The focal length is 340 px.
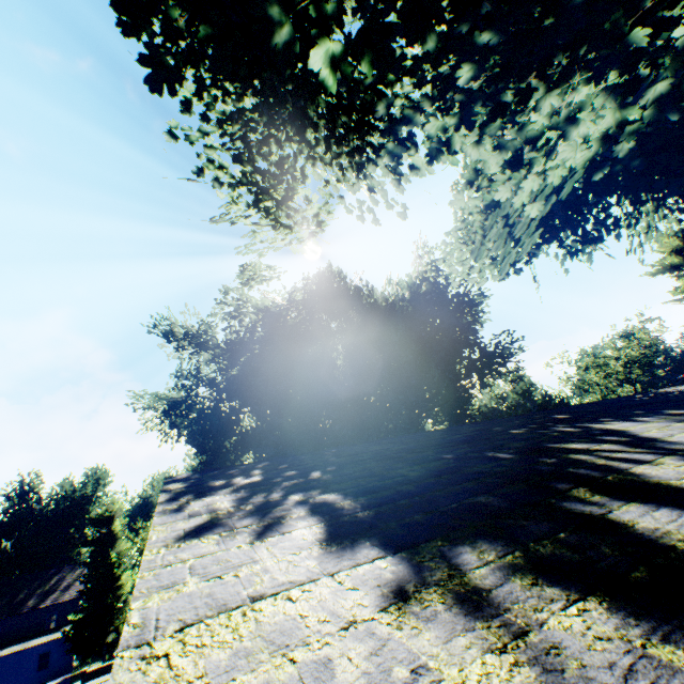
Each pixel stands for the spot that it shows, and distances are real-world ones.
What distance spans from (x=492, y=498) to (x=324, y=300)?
21.8 metres

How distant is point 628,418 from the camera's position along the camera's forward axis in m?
5.52

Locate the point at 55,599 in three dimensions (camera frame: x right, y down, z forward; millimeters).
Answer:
(-35555, 31847, 42375)

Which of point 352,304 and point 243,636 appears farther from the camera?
point 352,304

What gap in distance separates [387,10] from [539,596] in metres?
6.86

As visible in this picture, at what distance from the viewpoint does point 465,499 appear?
2.29 meters

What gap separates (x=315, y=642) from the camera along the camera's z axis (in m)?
1.04

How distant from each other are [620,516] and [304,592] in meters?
1.55

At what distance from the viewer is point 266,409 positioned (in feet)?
77.2

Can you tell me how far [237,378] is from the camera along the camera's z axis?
23828mm

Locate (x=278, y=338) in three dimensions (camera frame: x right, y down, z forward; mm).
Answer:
(-4123, -243, 22172)

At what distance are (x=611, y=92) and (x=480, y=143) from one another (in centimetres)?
178

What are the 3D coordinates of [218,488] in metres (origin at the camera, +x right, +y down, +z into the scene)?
(-1.44, 1.71, 3.98)

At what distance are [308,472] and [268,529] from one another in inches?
83.5

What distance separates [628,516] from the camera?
1.66 metres

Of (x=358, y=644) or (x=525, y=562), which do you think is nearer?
(x=358, y=644)

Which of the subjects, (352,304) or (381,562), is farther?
(352,304)

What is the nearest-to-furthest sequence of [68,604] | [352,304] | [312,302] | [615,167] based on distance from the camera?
[615,167], [352,304], [312,302], [68,604]

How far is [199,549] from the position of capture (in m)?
2.00

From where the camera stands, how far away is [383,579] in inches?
53.7

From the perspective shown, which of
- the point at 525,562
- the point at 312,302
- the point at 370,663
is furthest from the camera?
the point at 312,302

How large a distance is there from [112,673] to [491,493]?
7.14 ft

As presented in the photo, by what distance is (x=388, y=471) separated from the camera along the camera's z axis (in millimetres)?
3648
